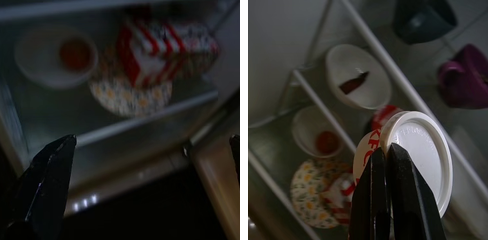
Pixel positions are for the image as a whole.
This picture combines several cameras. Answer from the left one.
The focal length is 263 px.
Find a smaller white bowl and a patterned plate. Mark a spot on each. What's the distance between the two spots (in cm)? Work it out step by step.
Smaller white bowl: at (54, 56), depth ~ 52.0 cm
Patterned plate: at (129, 93), depth ~ 55.0 cm
Offset in the image plane ~ 16.3 cm
Depth offset = 55.0 - 52.0 = 3.0 cm
Straight-line distance = sqrt(offset in the image plane**2 + depth offset**2) = sqrt(16.3**2 + 3.0**2) = 16.6 cm
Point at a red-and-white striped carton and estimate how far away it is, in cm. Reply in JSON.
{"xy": [162, 47], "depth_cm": 48.7}
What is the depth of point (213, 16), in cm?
55.8
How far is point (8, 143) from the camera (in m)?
0.297
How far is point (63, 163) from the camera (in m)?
0.093
